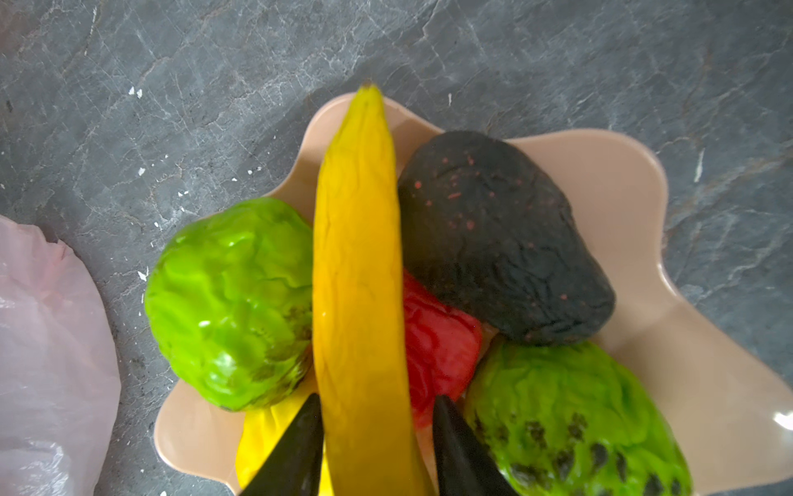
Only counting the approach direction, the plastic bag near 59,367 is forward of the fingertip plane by 0.070 m.
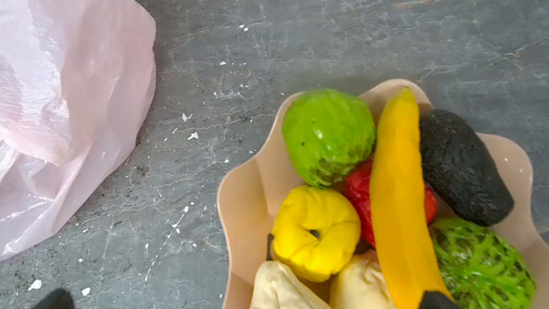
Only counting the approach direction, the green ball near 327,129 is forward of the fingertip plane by 0.162 m.
